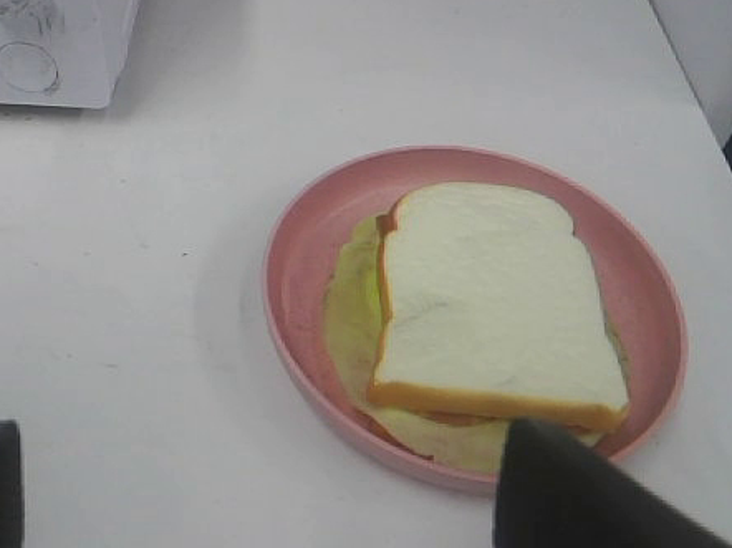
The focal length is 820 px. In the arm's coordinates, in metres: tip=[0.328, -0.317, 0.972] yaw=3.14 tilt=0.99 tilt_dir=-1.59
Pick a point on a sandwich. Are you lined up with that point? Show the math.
Sandwich: pixel (489, 307)
Going straight down, the gripper lands: below the picture
Gap right in the picture ≈ 0.115 m
Gap up in the picture ≈ 0.160 m
Picture right, in the arm's axes = (cos(yaw), sin(yaw)) = (cos(3.14), sin(3.14)) = (-1.000, 0.002)
Picture up, in the arm's axes = (-sin(yaw), cos(yaw)) = (-0.002, -1.000)
Move = gap right × picture right + gap up × picture up = 0.115 × (-1.000, 0.002) + 0.160 × (-0.002, -1.000) = (-0.115, -0.160) m
Goal = tip + move = (0.328, -0.317) + (-0.115, -0.160) = (0.213, -0.477) m
Distance to move = √((-0.115)² + (-0.160)²) = 0.197 m
Lined up (within 0.02 m)? 0.197 ≥ 0.02, so no
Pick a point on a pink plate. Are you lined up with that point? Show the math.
Pink plate: pixel (287, 272)
Going straight down, the gripper lands: below the picture
Gap right in the picture ≈ 0.026 m
Gap up in the picture ≈ 0.208 m
Picture right, in the arm's axes = (cos(yaw), sin(yaw)) = (cos(3.14), sin(3.14)) = (-1.000, 0.002)
Picture up, in the arm's axes = (-sin(yaw), cos(yaw)) = (-0.002, -1.000)
Move = gap right × picture right + gap up × picture up = 0.026 × (-1.000, 0.002) + 0.208 × (-0.002, -1.000) = (-0.026, -0.208) m
Goal = tip + move = (0.328, -0.317) + (-0.026, -0.208) = (0.302, -0.525) m
Distance to move = √((-0.026)² + (-0.208)²) = 0.210 m
Lined up (within 0.02 m)? 0.210 ≥ 0.02, so no
